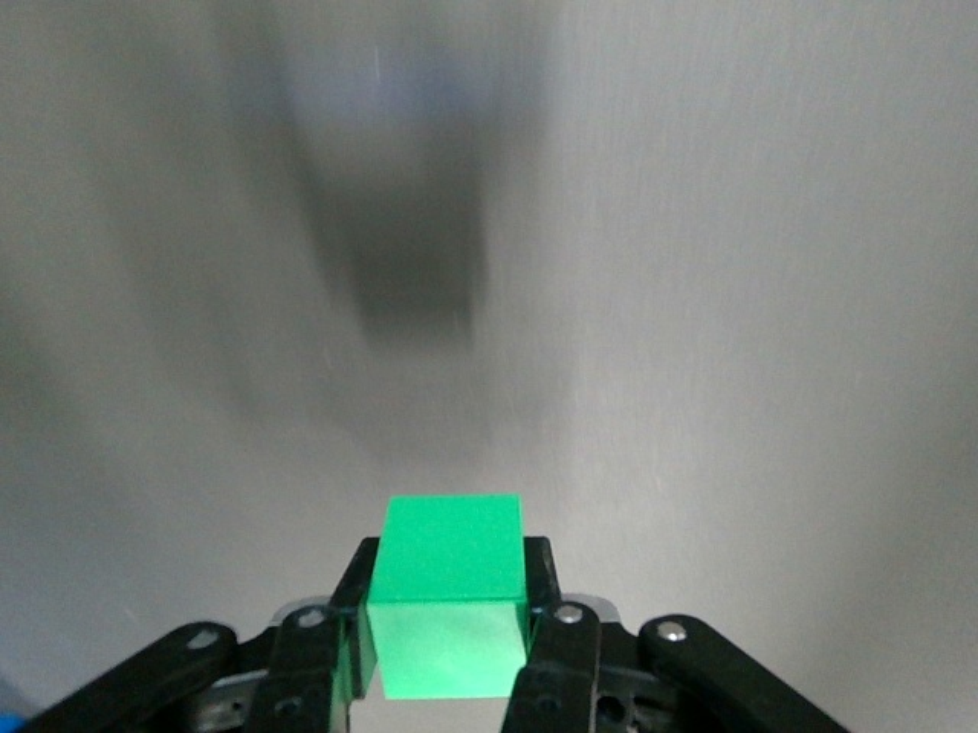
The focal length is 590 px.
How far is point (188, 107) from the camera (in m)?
0.163
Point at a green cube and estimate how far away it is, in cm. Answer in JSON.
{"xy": [446, 603], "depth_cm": 12.4}
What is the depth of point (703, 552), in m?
0.257
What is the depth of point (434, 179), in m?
0.174
